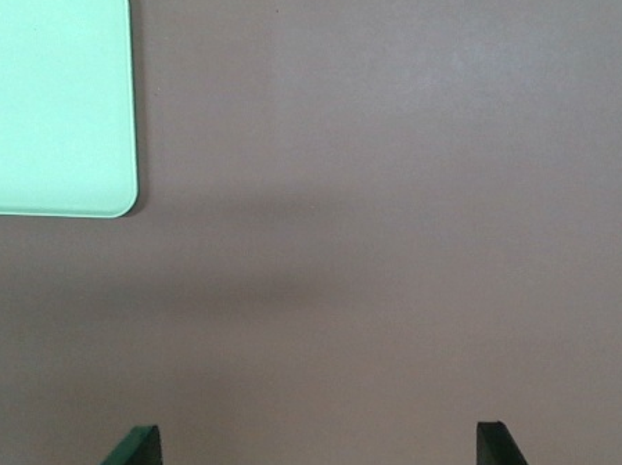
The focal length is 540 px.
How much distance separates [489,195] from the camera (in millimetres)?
593

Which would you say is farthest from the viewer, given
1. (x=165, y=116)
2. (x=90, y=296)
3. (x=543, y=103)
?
(x=90, y=296)

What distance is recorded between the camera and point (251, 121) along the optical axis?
0.604 m

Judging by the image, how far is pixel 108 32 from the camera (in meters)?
0.600

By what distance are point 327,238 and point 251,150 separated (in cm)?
13.2

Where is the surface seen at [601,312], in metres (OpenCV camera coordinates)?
(0.344, 0.094, 0.606)

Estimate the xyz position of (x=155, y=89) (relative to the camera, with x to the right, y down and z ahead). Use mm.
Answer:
(-171, -159, 609)

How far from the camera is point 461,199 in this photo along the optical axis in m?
0.597

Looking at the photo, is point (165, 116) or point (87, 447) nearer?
point (165, 116)

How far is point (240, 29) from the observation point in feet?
1.922

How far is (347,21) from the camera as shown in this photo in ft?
1.878

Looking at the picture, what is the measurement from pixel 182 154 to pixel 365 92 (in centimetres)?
21.7

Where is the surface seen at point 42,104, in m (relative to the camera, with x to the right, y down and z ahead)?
(-0.300, -0.143, 0.624)

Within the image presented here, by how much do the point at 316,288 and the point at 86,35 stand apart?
378mm

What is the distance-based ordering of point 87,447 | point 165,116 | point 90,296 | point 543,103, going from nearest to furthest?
point 543,103 → point 165,116 → point 90,296 → point 87,447

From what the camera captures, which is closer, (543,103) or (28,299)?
(543,103)

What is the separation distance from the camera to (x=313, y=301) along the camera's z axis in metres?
0.639

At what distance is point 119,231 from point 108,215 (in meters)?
0.023

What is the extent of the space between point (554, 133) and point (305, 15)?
30.1cm

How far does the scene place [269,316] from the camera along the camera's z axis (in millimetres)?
648

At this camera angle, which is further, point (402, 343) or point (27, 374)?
point (27, 374)

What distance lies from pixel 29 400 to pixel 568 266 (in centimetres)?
68.5

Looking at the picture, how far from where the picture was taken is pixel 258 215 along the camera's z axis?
62.5 cm
